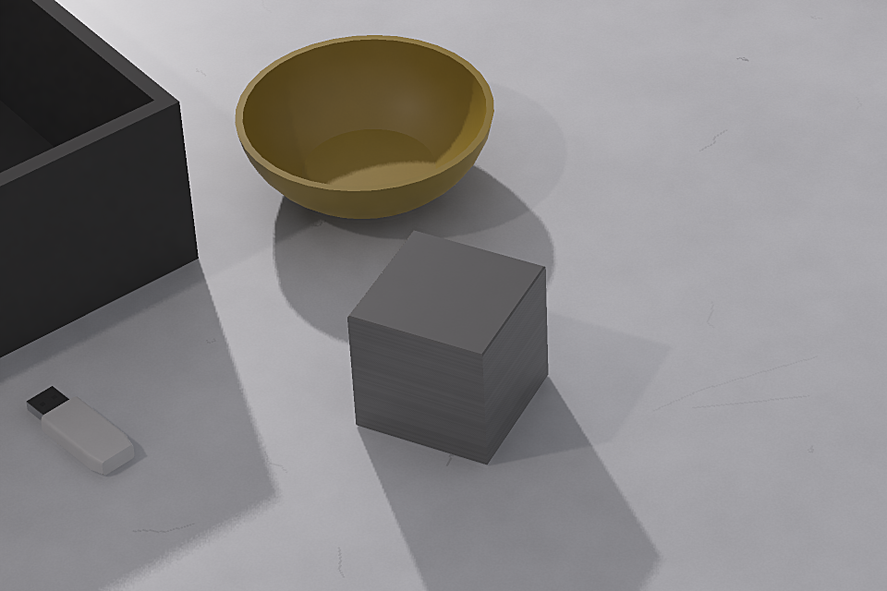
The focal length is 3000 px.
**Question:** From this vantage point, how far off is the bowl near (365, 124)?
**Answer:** Around 47.4 in

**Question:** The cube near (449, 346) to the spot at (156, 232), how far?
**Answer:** Around 6.1 in

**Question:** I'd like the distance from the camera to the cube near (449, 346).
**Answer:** Around 40.5 in

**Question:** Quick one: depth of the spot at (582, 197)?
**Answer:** Around 46.1 in

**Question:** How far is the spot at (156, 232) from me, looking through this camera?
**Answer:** Around 44.5 in

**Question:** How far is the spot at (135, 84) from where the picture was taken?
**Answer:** Around 43.8 in

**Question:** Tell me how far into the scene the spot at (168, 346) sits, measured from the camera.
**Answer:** Around 43.9 in

